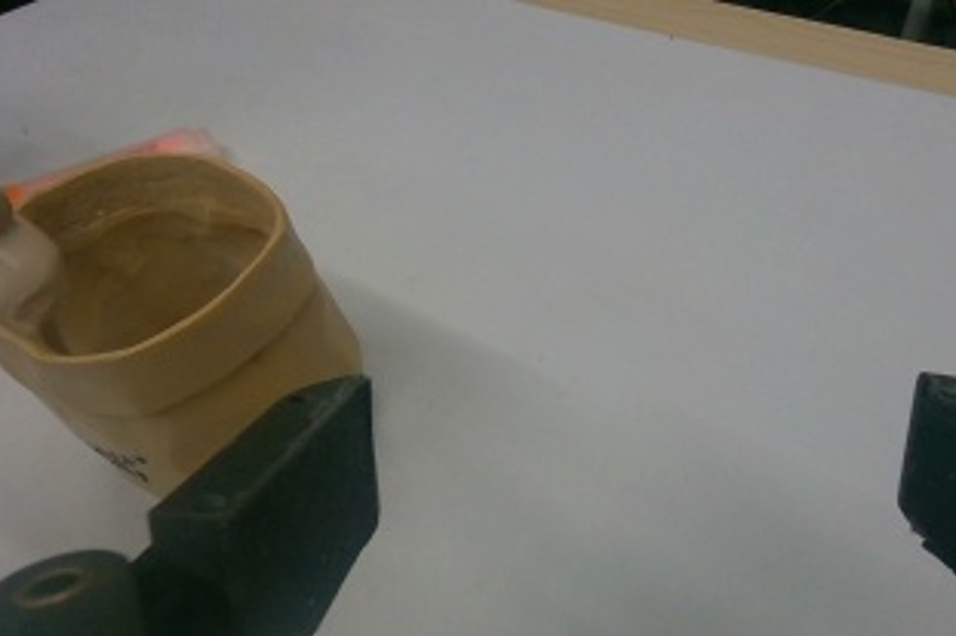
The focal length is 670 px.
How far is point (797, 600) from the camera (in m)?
0.168
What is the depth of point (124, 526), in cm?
19.3
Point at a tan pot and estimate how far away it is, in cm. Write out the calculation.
Location: (195, 330)
Edges: (31, 389), (290, 224)
Size in the image = √((290 - 31)² + (389 - 224)²) = 307 px
Real size ≈ 6.5 cm
Distance = focal length × real size / size in the image = 670 × 6.5 / 307 = 14.2 cm
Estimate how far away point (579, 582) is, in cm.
17.4
